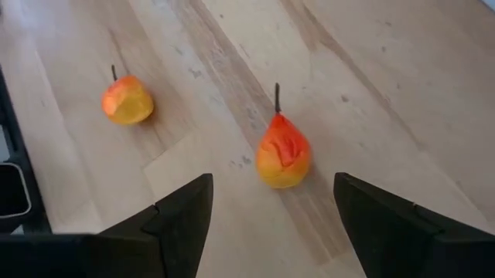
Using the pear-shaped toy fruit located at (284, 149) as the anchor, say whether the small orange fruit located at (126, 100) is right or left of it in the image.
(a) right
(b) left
b
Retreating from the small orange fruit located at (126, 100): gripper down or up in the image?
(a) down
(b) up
a
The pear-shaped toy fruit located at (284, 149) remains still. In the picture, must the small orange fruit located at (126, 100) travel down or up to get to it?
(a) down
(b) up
a
